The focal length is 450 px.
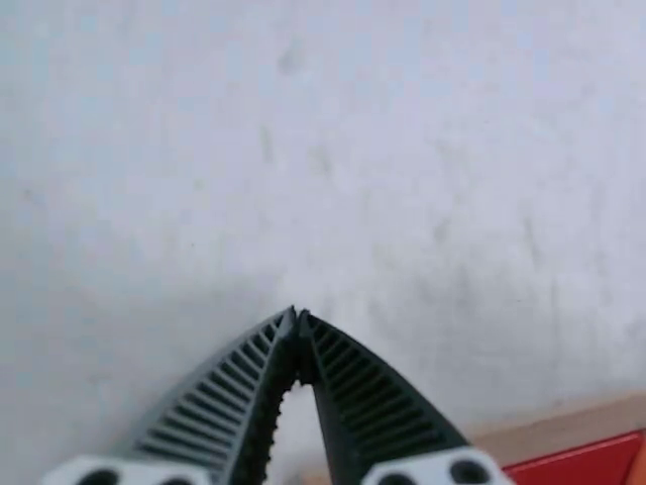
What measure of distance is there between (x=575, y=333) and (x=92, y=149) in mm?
161

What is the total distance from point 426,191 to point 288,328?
0.218 feet

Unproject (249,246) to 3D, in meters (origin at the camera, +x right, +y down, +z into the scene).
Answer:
(-0.022, 0.001, 0.137)

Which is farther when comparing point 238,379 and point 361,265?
point 361,265

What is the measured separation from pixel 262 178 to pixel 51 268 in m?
0.06

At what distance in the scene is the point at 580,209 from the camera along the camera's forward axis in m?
0.16

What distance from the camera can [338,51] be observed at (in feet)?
0.50

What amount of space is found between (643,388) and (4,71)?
0.22 metres

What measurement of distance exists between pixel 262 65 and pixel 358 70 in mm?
32

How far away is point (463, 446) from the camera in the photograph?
0.08 m

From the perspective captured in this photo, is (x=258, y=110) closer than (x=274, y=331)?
No

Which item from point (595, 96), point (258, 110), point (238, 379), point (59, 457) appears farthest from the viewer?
point (595, 96)

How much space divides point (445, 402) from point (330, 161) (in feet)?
0.27

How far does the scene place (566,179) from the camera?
0.16 m

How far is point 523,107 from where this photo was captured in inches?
6.30

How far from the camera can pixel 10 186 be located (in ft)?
0.42

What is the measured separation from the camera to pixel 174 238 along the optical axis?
0.13 meters

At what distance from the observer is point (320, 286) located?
138 mm

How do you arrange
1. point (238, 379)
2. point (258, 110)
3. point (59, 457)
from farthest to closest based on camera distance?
point (258, 110)
point (59, 457)
point (238, 379)

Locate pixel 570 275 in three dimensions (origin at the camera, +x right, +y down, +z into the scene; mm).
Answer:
(83, 11, 153)

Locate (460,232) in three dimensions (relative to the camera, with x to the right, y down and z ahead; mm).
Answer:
(45, -3, 149)

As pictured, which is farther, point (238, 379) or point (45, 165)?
point (45, 165)

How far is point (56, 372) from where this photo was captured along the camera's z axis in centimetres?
12.3
